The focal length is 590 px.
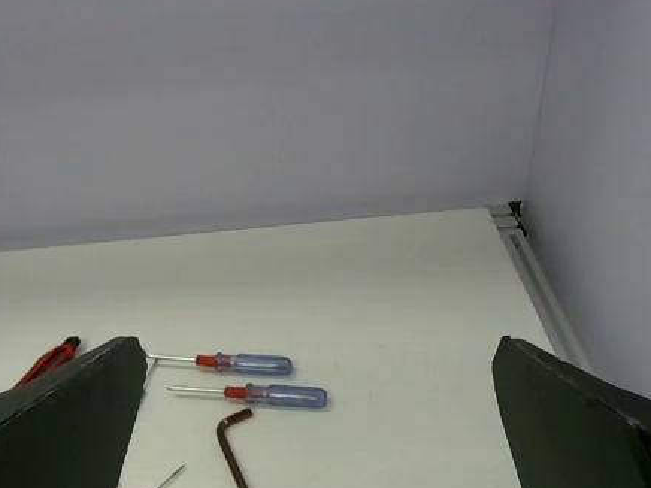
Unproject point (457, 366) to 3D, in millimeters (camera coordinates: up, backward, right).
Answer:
(-125, -599, 135)

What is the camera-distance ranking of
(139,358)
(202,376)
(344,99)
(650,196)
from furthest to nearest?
(344,99) → (202,376) → (650,196) → (139,358)

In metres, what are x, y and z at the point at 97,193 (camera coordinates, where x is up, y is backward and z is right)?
(0.069, -0.795, -0.310)

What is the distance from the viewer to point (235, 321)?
673 mm

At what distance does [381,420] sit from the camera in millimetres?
553

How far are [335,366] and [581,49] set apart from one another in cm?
41.8

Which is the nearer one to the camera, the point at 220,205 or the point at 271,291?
the point at 271,291

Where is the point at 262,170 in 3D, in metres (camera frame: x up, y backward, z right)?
(0.097, -0.788, -0.085)

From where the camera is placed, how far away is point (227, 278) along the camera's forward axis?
736 millimetres

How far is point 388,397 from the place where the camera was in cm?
57.4

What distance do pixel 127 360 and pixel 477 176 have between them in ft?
2.397

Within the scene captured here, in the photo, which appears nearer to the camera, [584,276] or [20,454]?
[20,454]

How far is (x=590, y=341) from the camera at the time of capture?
0.636m

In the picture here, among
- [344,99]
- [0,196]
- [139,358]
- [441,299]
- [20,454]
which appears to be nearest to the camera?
[20,454]

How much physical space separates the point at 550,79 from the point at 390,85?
0.188 meters

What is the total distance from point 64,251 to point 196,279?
21.2cm

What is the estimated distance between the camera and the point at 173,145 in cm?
75.8

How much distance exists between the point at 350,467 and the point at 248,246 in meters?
0.353

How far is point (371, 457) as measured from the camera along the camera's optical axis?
1.716ft

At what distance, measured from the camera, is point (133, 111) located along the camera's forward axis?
0.726 meters

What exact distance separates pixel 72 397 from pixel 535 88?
735 millimetres

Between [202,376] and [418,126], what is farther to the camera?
[418,126]

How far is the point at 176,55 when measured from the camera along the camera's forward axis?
2.256ft
